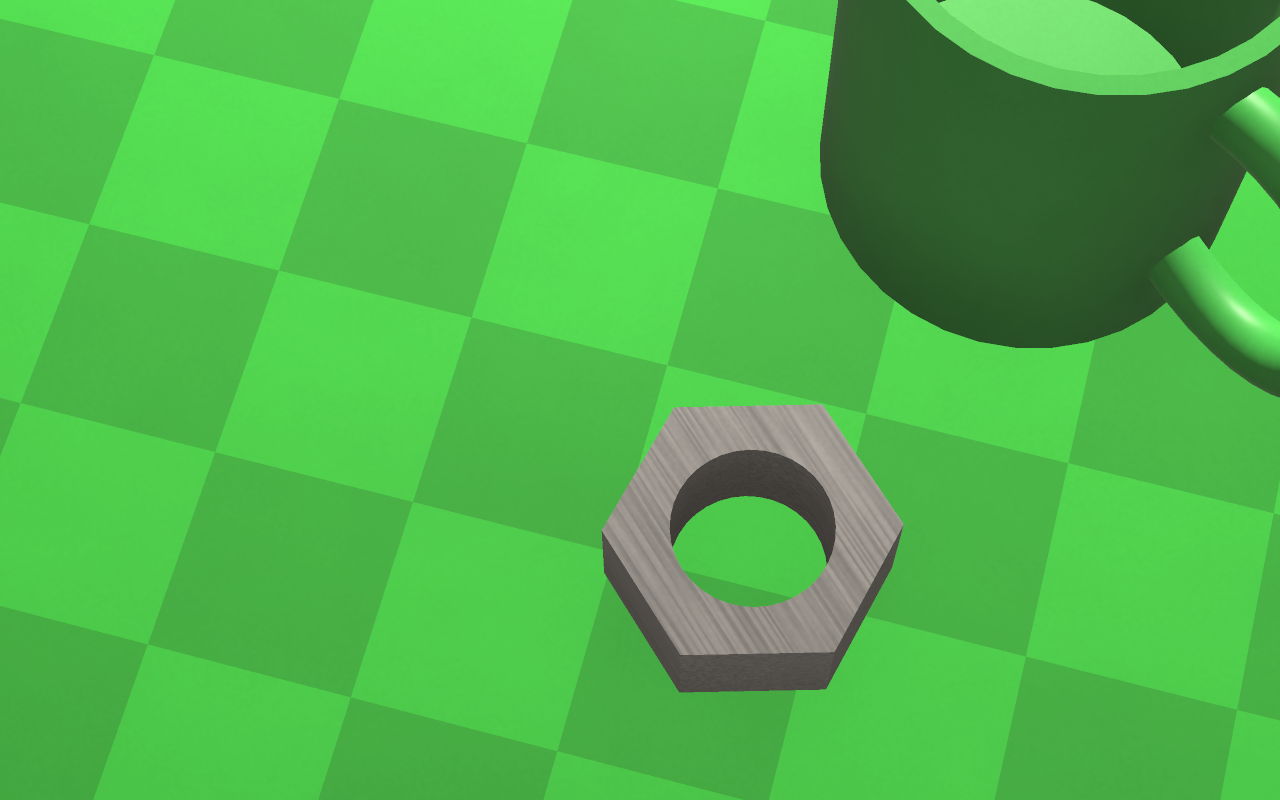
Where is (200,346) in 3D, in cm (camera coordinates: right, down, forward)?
(-7.0, -0.9, 41.2)

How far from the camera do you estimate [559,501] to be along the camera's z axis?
1.319 ft

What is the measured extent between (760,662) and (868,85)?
85 mm

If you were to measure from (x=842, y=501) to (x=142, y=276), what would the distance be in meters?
0.121

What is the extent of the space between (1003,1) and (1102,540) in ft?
0.309

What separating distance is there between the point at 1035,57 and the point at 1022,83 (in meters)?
0.093

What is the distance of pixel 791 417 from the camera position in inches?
15.16

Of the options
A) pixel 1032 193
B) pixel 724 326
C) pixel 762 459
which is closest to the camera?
pixel 1032 193

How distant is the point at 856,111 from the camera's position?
38.1cm

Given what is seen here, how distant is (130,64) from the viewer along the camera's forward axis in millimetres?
431

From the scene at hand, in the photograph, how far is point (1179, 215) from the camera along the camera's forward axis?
37.6 centimetres

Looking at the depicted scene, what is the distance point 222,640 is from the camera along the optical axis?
39.4 cm

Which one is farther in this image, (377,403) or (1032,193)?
(377,403)

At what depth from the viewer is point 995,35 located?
1.404 feet

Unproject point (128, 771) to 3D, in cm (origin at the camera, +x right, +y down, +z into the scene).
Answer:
(-7.7, 5.6, 38.6)

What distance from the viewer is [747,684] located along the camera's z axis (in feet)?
1.269
